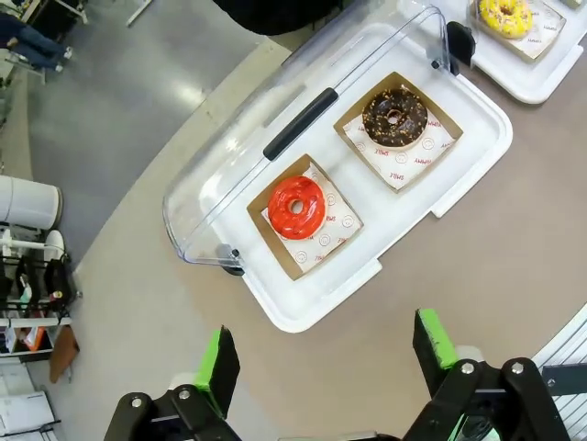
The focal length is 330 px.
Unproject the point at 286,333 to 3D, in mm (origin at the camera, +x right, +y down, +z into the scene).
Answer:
(-10, 169, 503)

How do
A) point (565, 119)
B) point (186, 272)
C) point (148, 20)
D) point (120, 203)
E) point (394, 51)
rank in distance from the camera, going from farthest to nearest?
point (148, 20) > point (120, 203) > point (186, 272) > point (394, 51) > point (565, 119)

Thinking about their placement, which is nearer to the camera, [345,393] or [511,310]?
[511,310]

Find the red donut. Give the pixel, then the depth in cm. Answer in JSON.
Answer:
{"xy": [295, 207], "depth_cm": 49.5}

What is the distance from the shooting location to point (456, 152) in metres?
0.422

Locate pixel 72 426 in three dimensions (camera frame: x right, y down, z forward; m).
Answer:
(-1.930, 1.767, 2.059)

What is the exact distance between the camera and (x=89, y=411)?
1.953 metres

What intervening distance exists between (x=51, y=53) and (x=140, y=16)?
173.7 cm

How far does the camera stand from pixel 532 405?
0.072 metres

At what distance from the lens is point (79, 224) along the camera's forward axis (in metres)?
2.205

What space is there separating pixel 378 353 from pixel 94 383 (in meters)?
2.400

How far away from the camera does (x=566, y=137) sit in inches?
14.16

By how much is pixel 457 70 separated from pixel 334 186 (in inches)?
9.89

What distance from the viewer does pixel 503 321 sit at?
1.242 ft

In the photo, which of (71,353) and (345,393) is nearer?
(345,393)

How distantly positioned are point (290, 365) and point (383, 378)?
0.148 metres

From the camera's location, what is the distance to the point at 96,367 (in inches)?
76.46

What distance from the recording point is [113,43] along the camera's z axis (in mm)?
2475
